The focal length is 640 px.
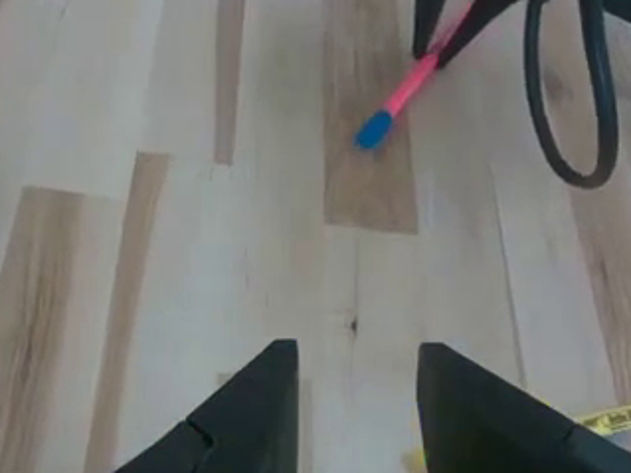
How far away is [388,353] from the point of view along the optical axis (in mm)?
270

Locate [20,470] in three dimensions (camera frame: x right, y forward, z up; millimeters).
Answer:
(-101, 214, -80)

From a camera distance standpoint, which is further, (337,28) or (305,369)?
(337,28)

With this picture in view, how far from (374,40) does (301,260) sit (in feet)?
0.499

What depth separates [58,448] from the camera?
0.220m

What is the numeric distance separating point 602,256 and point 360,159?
13.1cm

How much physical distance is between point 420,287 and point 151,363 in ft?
0.401

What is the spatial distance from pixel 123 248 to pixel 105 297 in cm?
2.3

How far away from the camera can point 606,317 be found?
308 mm

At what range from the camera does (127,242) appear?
0.874 feet

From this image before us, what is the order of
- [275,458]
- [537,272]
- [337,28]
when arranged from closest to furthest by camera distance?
[275,458] → [537,272] → [337,28]

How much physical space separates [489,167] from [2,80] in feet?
0.791

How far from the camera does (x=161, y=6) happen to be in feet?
1.117

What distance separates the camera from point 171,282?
262 millimetres

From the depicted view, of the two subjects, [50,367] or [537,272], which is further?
[537,272]

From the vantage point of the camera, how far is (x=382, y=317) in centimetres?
27.8

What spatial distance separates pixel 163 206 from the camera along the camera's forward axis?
27.9cm

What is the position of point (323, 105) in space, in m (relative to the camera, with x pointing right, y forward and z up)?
(0.004, 0.332, 0.066)

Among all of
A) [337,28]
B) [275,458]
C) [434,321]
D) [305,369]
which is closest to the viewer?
[275,458]

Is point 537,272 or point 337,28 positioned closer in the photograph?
point 537,272

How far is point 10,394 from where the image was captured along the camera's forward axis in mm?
225

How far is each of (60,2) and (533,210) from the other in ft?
0.859

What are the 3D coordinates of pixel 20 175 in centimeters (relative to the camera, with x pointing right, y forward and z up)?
(-12.5, 27.0, 2.6)
